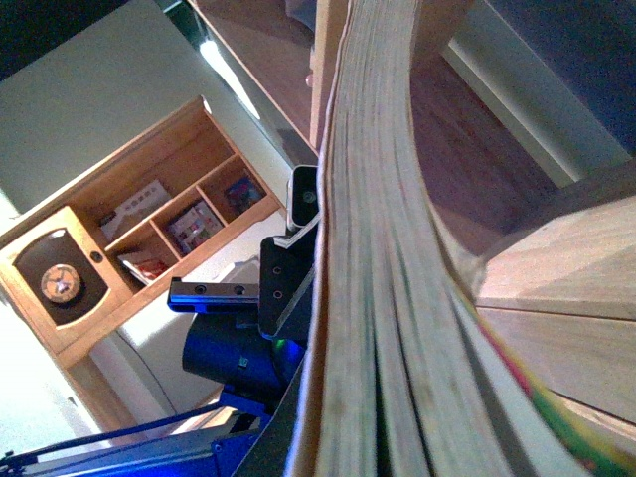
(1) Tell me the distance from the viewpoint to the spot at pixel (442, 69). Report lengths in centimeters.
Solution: approximately 72.4 cm
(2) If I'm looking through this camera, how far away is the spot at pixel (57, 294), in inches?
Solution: approximately 60.3 in
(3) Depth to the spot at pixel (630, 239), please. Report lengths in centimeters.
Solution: approximately 35.1 cm
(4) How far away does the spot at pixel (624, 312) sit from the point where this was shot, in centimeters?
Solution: approximately 28.4 cm
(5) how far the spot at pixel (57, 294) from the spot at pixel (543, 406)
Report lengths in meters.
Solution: approximately 1.818 m
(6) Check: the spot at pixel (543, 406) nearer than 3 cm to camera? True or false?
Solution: false
